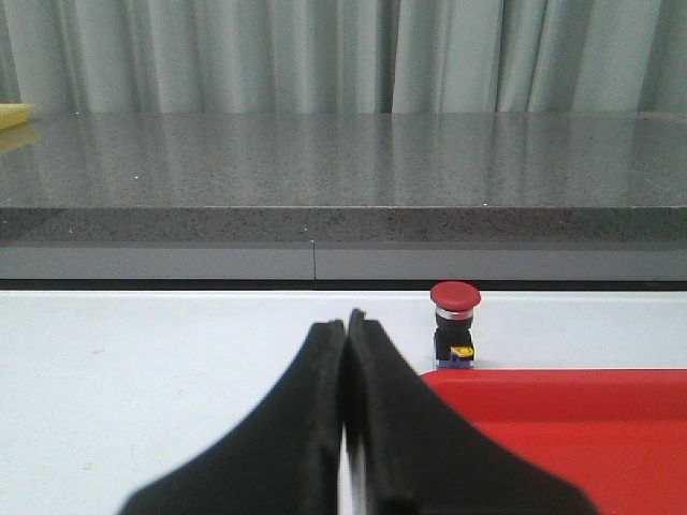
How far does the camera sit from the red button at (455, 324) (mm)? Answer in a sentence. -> The distance from the camera to the red button at (455, 324) is 402 millimeters.
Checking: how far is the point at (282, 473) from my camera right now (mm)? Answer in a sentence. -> The z-distance from the camera to the point at (282, 473) is 64 millimeters.
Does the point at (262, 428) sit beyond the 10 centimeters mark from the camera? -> No
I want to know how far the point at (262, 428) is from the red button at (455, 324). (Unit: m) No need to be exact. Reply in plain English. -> Straight-line distance, the point at (262, 428) to the red button at (455, 324): 0.34 meters.
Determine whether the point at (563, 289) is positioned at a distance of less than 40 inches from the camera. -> Yes
